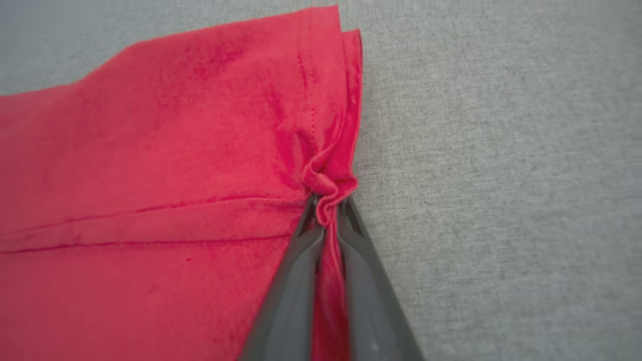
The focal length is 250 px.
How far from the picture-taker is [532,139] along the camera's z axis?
0.10m

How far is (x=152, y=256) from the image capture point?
0.316 feet

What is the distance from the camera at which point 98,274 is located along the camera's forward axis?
96 millimetres

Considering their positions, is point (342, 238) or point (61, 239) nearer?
point (342, 238)

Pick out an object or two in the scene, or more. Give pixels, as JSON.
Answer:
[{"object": "hem", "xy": [351, 100]}]

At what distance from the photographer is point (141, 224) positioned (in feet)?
0.32

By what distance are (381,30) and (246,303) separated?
142mm

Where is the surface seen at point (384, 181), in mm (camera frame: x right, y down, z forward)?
(25, 0, 98)

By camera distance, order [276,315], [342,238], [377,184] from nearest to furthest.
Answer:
[276,315] → [342,238] → [377,184]

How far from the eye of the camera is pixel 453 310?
0.264 ft

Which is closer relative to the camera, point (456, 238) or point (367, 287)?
point (367, 287)

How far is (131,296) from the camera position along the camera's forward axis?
0.09 meters

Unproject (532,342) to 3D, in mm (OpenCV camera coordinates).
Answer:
(67, 51, 75)

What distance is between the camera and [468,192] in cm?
9.3

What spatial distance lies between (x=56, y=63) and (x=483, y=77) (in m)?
0.26

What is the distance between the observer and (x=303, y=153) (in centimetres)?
9.6

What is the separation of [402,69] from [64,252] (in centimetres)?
17.1

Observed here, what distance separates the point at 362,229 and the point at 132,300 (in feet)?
0.30
